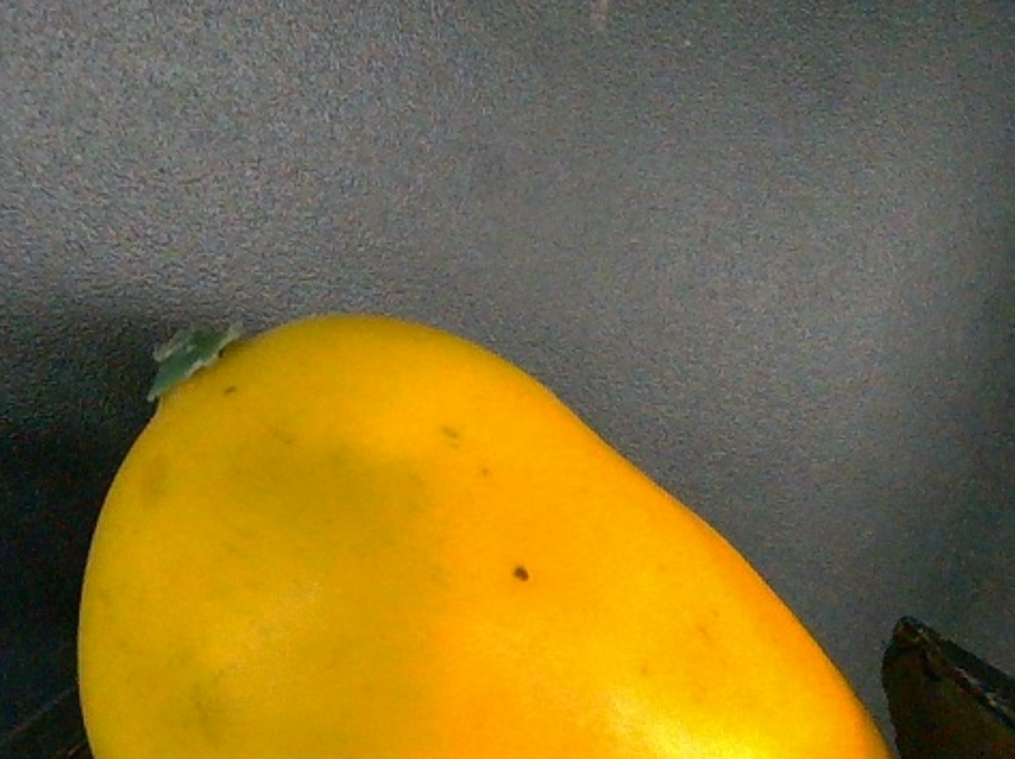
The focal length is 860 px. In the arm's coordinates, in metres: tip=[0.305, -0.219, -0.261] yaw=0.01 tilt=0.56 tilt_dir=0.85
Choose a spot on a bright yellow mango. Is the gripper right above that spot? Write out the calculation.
Bright yellow mango: at (434, 691)
Where the gripper would land: (511, 645)
Error right in the image: about -0.022 m
Error up in the image: about 0.008 m, after correcting for the viewing angle (in raw pixels, the point is below the landing spot)
Image right, in the arm's axes = (cos(yaw), sin(yaw)) = (cos(0.01), sin(0.01)) = (1.000, 0.010)
Image up, in the arm's axes = (-sin(yaw), cos(yaw)) = (-0.010, 1.000)
Move = error right * image right + error up * image up = -0.022 * (1.000, 0.010) + 0.008 * (-0.010, 1.000) = (-0.022, 0.008) m
Target = tip + move = (0.305, -0.219) + (-0.022, 0.008) = (0.283, -0.211) m
Length of the move = sqrt((-0.022)^2 + 0.008^2) = 0.023 m
Lined up (within 0.02 m)? 0.023 >= 0.02, so no
